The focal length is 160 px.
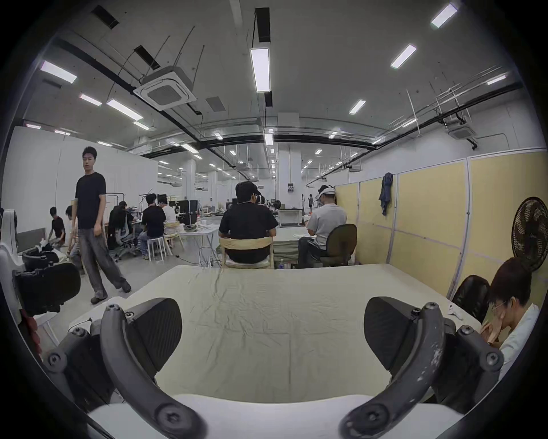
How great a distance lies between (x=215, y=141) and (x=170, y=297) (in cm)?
680.5

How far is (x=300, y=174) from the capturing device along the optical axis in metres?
6.901

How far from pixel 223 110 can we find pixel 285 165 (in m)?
3.797

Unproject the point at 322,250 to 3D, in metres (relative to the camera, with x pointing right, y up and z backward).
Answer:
(0.564, -0.355, -1.810)

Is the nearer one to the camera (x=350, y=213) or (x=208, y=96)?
(x=350, y=213)

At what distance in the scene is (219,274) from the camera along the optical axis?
3.911 ft

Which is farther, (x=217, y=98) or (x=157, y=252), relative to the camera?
(x=217, y=98)

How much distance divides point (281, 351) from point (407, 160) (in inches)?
317.84

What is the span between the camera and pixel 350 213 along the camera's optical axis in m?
2.806

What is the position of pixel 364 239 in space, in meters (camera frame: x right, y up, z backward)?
(1.422, -0.310, -2.284)

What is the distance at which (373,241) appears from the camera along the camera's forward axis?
202.8 centimetres

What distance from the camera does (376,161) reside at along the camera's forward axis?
726.0cm

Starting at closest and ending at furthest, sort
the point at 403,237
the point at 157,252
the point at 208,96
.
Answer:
1. the point at 403,237
2. the point at 157,252
3. the point at 208,96

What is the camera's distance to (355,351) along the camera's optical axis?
43.6 centimetres

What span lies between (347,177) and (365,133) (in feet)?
18.614

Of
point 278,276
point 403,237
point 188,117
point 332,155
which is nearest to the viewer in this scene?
point 278,276

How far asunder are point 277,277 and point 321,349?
71.3 centimetres

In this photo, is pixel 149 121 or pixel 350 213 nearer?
pixel 350 213

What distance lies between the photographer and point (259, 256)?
1604 millimetres

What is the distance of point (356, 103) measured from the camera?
16.268ft

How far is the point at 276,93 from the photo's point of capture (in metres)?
4.983

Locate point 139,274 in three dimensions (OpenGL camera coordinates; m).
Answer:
(-2.145, -0.871, -1.887)

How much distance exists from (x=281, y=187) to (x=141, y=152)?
7461 mm
